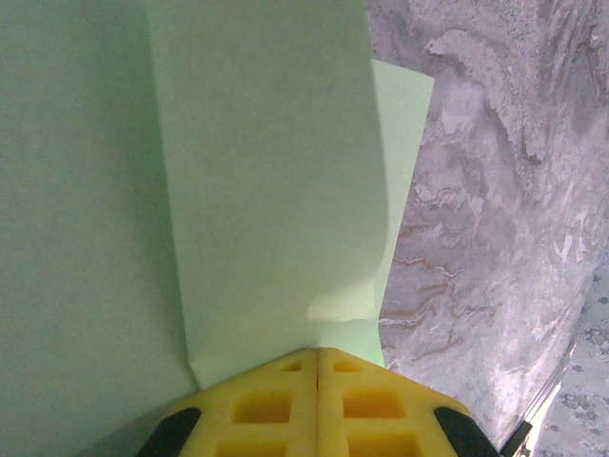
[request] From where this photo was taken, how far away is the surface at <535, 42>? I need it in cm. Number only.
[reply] 13.0
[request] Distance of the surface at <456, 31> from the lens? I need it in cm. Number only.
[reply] 9.5
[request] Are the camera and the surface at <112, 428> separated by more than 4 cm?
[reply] yep
